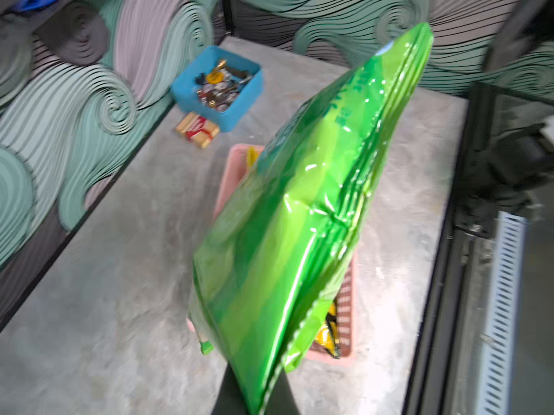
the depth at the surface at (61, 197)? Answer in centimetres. 47.0 cm.
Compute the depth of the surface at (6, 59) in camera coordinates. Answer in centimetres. 32.9 cm.
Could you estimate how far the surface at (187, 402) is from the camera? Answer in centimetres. 37.9 cm.
